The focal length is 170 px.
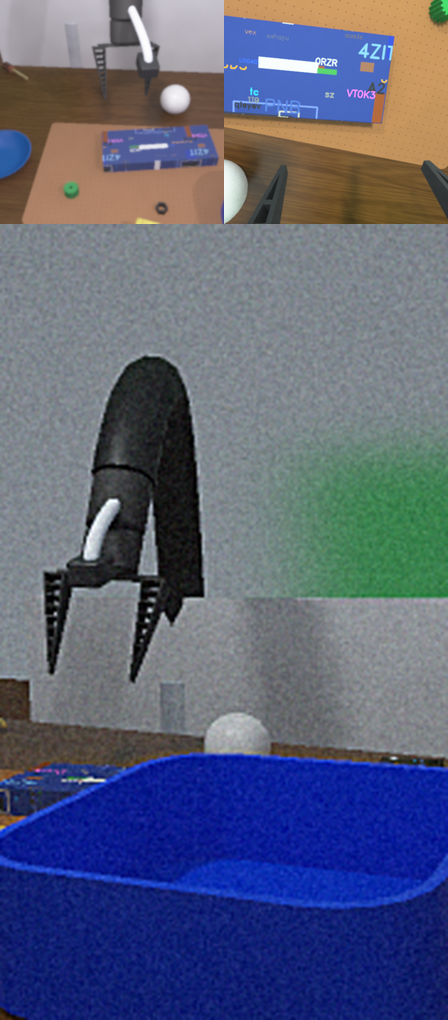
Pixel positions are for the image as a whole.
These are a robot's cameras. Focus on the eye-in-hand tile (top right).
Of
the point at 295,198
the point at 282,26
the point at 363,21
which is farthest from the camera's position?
the point at 295,198

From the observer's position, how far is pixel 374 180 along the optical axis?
0.772ft

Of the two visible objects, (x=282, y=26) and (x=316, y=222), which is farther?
(x=316, y=222)

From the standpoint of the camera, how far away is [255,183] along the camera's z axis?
0.209 m

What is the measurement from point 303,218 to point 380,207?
0.348ft

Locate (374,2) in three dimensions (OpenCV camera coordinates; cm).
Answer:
(4.2, -12.1, 19.4)

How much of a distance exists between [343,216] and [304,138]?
0.409 ft

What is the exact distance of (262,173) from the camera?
20.8cm

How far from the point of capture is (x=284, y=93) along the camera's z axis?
16.9cm

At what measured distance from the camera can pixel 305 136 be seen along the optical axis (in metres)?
0.206

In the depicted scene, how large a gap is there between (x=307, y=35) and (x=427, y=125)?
0.599 feet

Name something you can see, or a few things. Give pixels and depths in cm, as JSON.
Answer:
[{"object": "gear", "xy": [445, 9], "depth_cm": 19.0}, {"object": "box", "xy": [278, 68], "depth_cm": 16.4}]

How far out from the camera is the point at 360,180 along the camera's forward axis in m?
0.232

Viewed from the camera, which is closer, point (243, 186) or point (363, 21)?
point (243, 186)

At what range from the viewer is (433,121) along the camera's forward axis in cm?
23.1

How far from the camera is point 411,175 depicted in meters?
0.243

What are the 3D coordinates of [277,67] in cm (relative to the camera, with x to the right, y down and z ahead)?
(-5.7, -4.4, 16.3)

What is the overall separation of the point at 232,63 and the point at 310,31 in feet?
0.264
